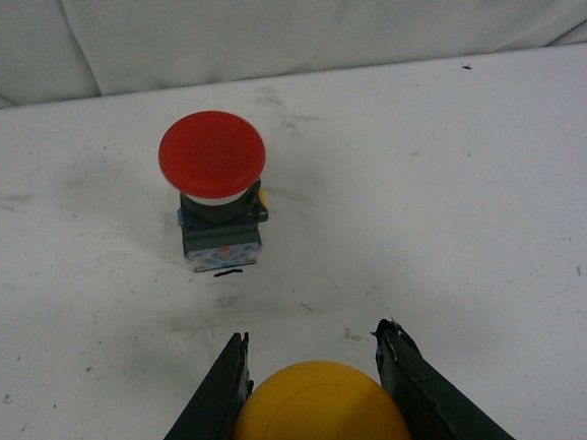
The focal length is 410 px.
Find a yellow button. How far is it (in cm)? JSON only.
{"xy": [326, 432], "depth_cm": 7.2}
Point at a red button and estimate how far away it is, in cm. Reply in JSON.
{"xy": [212, 154], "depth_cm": 14.5}
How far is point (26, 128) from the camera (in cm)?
23.8
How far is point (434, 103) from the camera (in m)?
0.265
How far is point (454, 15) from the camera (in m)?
0.245
